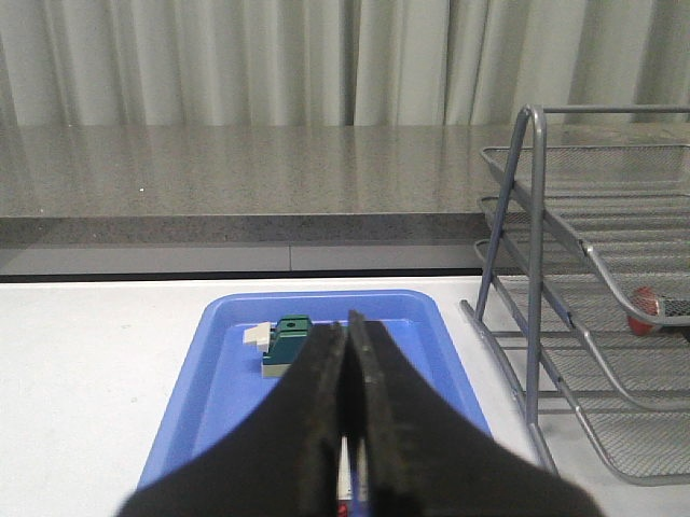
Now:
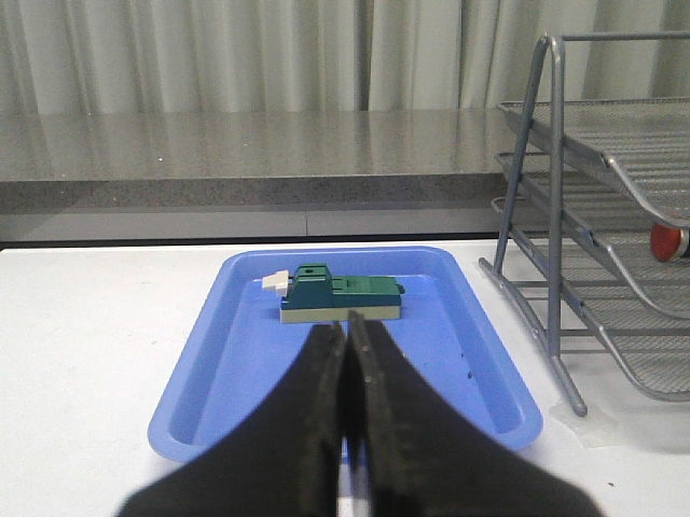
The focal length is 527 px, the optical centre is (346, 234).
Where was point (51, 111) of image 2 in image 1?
[31, 123]
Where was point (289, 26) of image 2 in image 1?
[274, 41]
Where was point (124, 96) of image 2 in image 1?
[105, 108]
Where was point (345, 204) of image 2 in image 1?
[329, 240]
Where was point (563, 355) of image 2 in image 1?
[540, 418]
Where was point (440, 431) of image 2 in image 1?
on the gripper
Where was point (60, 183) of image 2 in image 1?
[39, 219]
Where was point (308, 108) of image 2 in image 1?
[294, 122]
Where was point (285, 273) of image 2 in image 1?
[266, 325]
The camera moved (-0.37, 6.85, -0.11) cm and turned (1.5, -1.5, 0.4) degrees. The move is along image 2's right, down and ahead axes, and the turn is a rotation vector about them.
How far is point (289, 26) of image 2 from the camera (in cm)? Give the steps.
Match in image 1: (274, 41)
Lens distortion: small
Corrected for the turn = (274, 41) rotated by (-1.5, 1.5, -0.4) degrees = (287, 58)
Parallax in y = 58 − 26 = 32 px
Pixels from centre = 58 − 234 = -176 px
Depth = (focal length × move down − pixels from centre × move ahead) ÷ parallax = (527 × 6.85 − (-176) × (-0.11)) ÷ 32 = (3609.95 − 19.36) ÷ 32 = 3590.59 ÷ 32 = 112.2 cm
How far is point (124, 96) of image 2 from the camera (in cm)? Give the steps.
Match in image 1: (105, 108)
Lens distortion: small
Corrected for the turn = (105, 108) rotated by (-1.5, 1.5, -0.4) degrees = (122, 125)
Parallax in y = 125 − 96 = 29 px
Pixels from centre = 125 − 234 = -109 px
Depth = (focal length × move down − pixels from centre × move ahead) ÷ parallax = (527 × 6.85 − (-109) × (-0.11)) ÷ 29 = (3609.95 − 11.99) ÷ 29 = 3597.96 ÷ 29 = 124.1 cm
